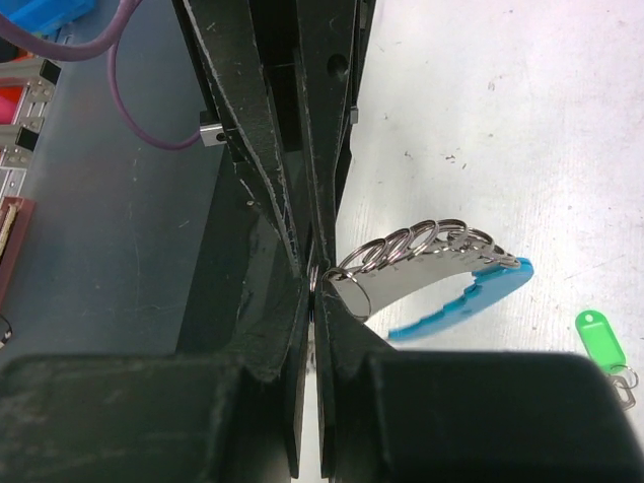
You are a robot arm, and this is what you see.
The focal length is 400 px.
The camera is separated from the spot at pixel (215, 89) by 16.9 cm.
From where the picture was taken, the spot at pixel (72, 130) is about 60.6 cm away.
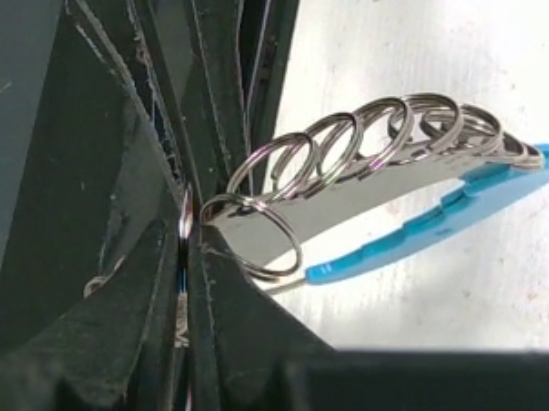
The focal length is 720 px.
The camera is separated from the spot at pixel (193, 126) by 16.4 cm.
From where the picture was taken, the spot at pixel (319, 293) is about 36.1 cm away.
